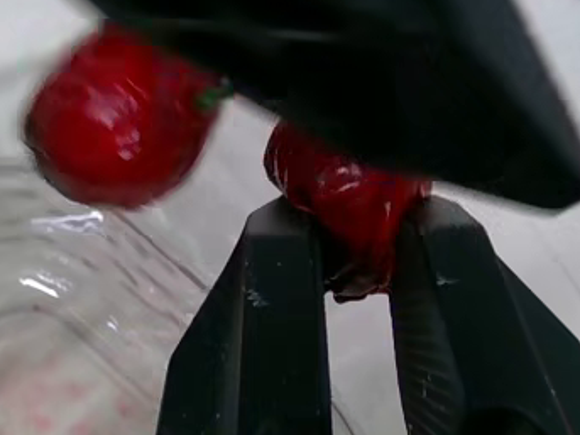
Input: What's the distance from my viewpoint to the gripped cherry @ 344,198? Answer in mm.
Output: 81
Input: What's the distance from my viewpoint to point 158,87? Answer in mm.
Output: 79
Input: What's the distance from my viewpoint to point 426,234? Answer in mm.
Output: 78
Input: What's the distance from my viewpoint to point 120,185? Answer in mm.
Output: 81
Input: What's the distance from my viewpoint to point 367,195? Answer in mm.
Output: 81
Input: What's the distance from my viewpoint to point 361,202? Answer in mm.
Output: 81
